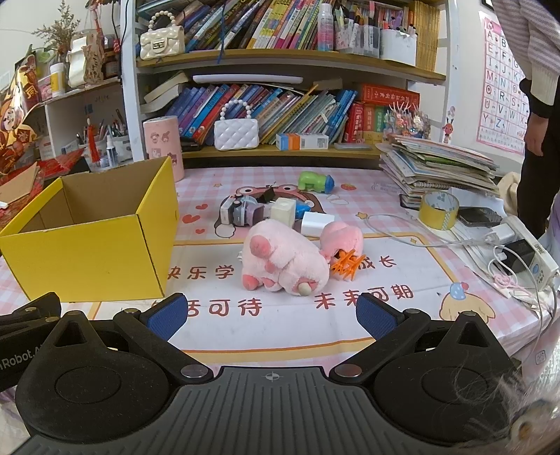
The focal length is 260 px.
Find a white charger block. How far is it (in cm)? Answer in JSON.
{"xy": [314, 222], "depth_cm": 39.8}
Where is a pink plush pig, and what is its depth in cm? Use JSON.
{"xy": [279, 258], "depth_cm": 27.4}
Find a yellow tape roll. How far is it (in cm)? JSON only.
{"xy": [440, 201], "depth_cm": 46.8}
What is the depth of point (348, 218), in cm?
46.0
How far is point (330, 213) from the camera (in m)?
0.477
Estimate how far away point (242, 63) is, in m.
0.646
